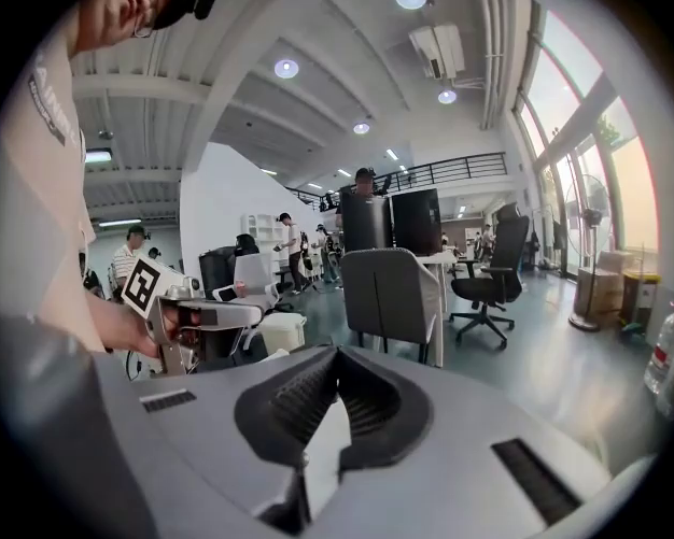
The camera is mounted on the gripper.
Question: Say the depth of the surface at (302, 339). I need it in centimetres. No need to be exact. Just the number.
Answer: 110

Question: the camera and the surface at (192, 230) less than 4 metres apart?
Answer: Yes.

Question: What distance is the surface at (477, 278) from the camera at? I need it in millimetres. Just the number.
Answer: 1339

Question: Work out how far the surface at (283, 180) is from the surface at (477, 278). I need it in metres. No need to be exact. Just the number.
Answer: 10.04

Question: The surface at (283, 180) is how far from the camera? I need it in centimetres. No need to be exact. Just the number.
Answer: 854

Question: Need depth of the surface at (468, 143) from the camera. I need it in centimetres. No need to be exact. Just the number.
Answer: 366

